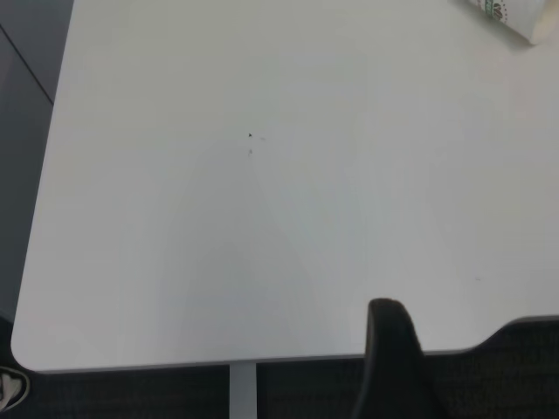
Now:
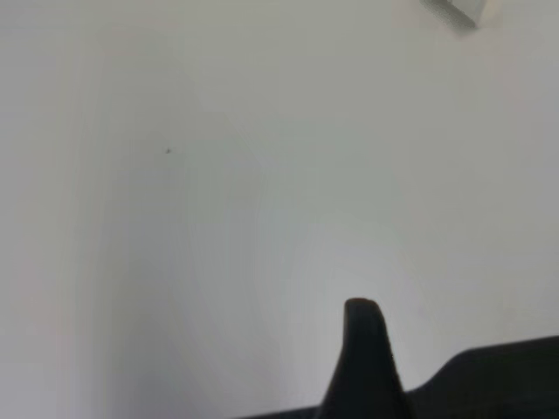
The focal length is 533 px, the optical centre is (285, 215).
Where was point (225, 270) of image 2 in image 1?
[292, 234]
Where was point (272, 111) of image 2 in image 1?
[342, 107]
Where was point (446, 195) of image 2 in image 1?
[503, 182]
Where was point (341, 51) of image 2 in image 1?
[407, 61]
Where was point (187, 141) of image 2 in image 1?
[266, 128]
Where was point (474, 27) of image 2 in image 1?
[528, 44]
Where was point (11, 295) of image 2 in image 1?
[108, 243]
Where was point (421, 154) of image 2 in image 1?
[479, 146]
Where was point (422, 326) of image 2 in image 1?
[476, 296]
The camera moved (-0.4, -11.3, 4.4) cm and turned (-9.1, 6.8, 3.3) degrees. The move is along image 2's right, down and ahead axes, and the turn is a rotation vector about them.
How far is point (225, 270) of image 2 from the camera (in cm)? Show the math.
In image 1: (292, 234)
Lens distortion: small
With the camera's turn undone = (292, 234) rotated by (9.1, -6.8, -3.3) degrees = (227, 150)
Parallax in y = 150 - 270 = -120 px
Pixels from centre = 150 - 215 = -65 px
Depth = (focal length * move down - pixels from centre * move ahead) / parallax = (533 * (-11.3) - (-65) * 4.4) / (-120) = (-6022.9 - (-286)) / (-120) = -5736.9 / (-120) = 47.8 cm
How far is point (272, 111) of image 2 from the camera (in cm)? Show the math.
In image 1: (342, 107)
Lens distortion: small
With the camera's turn undone = (342, 107) rotated by (9.1, -6.8, -3.3) degrees = (271, 14)
Parallax in y = 14 - 111 = -97 px
Pixels from centre = 14 - 215 = -201 px
Depth = (focal length * move down - pixels from centre * move ahead) / parallax = (533 * (-11.3) - (-201) * 4.4) / (-97) = (-6022.9 - (-884.4)) / (-97) = -5138.5 / (-97) = 53.0 cm
